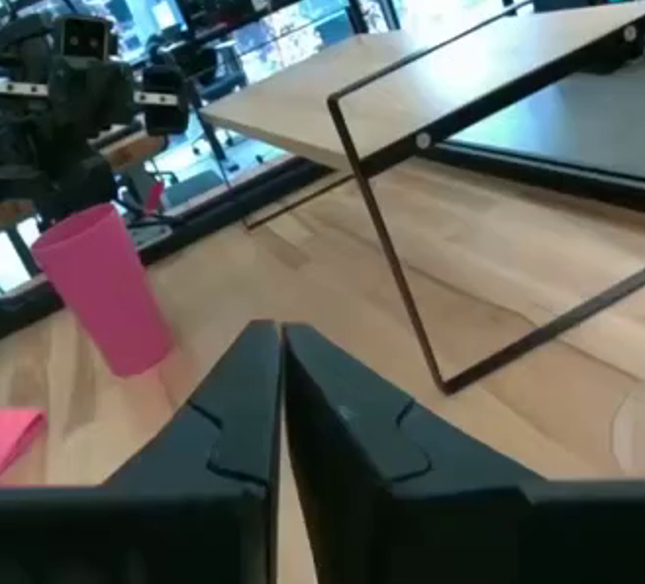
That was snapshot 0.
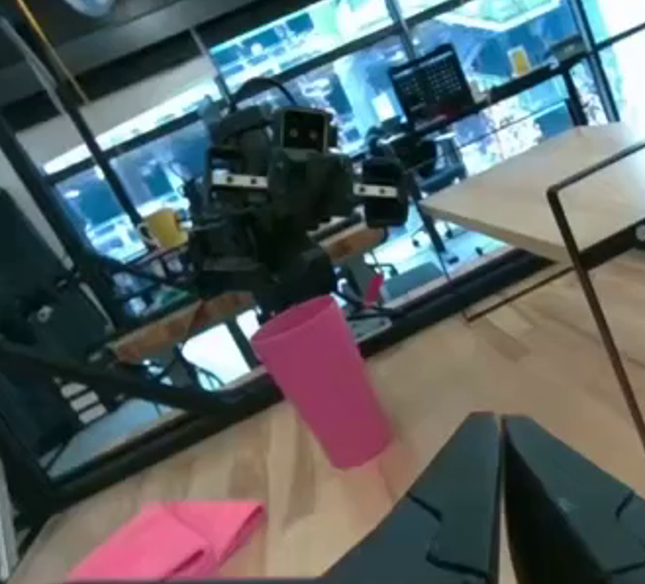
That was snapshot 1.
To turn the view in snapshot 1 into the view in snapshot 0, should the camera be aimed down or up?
down
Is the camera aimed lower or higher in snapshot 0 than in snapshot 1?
lower
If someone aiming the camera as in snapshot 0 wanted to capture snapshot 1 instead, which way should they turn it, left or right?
left
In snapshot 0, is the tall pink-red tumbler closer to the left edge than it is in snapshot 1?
yes
